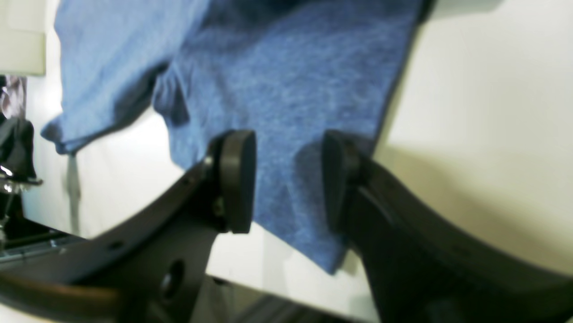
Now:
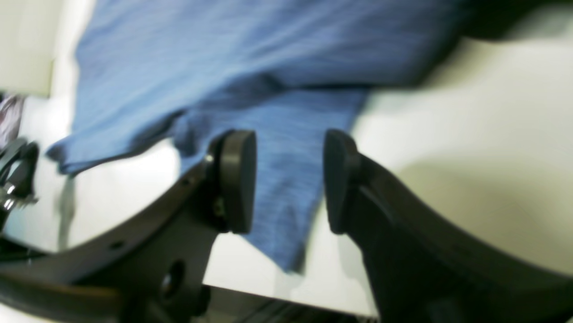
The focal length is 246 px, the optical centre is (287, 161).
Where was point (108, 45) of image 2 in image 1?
[84, 2]
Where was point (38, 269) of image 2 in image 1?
on the gripper
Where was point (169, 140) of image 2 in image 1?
[154, 105]
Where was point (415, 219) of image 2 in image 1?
on the gripper
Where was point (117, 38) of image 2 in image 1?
out of view
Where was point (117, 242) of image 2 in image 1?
on the gripper
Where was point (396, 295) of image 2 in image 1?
on the gripper
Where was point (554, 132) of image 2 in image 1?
out of view
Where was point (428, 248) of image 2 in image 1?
on the gripper
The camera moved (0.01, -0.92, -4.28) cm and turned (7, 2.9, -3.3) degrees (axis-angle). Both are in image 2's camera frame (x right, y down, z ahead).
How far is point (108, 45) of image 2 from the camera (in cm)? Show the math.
In image 1: (84, 2)
Lens distortion: small
Without the rotation = (84, 2) rotated by (-7, -2.9, 3.3) degrees = (86, 25)
Parallax in x = 86 - 108 = -22 px
Pixels from centre = 86 - 287 = -201 px
Depth = (focal length × move right - pixels from centre × move ahead) / parallax = (246 × 0.01 - (-201) × (-4.28)) / (-22) = (2.46 - 860.28) / (-22) = -857.82 / (-22) = 39.0 cm
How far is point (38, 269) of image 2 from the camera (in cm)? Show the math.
In image 1: it moves with the camera, so can't triangulate
Estimated depth ≈ 4.6 cm
